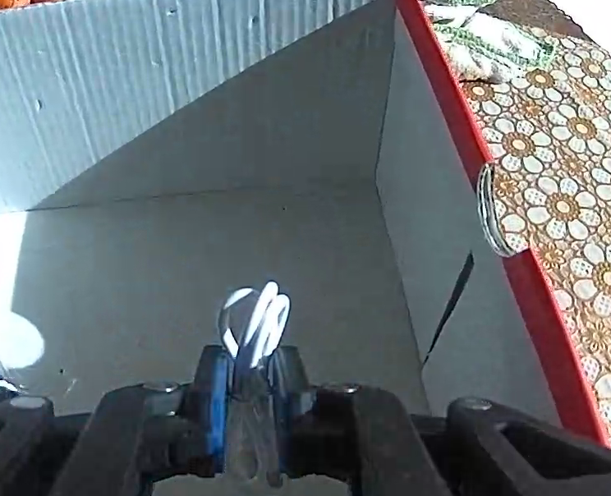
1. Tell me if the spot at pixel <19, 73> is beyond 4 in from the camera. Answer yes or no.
Yes
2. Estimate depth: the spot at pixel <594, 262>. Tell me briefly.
Somewhere near 10.6 in.
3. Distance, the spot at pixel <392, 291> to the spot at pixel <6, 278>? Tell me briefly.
That's roughly 6.6 in.
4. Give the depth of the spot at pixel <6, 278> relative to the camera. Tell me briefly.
Depth: 9.7 in.
